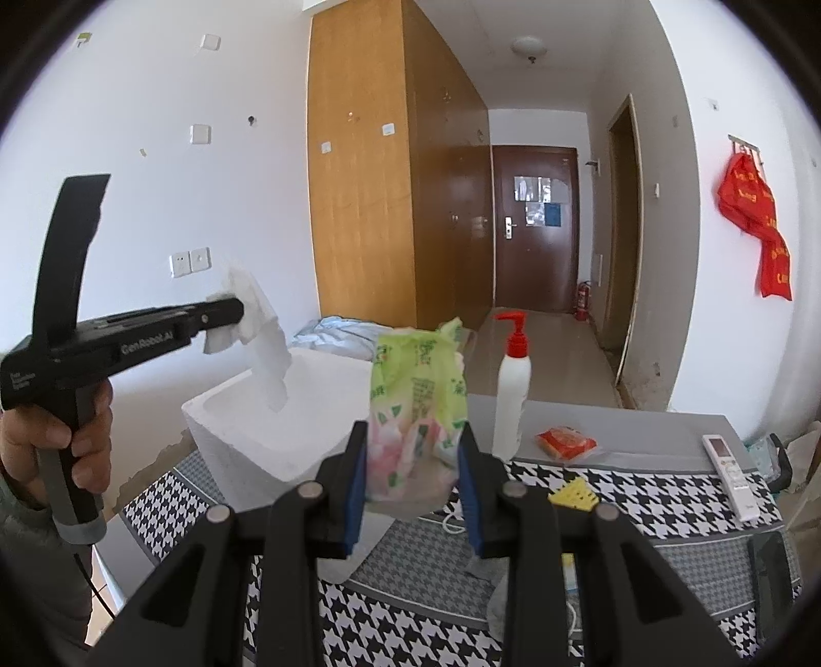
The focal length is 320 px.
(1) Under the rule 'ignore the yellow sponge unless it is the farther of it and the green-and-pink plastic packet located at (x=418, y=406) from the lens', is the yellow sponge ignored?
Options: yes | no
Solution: no
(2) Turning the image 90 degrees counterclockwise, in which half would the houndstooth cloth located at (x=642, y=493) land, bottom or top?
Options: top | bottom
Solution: top
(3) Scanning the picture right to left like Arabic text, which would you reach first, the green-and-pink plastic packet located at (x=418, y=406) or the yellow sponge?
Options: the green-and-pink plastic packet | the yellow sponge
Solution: the yellow sponge
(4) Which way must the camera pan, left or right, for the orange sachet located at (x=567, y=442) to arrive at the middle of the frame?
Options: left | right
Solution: right
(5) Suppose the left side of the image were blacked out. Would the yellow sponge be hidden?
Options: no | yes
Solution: no
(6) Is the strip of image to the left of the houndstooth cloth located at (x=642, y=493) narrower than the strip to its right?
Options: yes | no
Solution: no
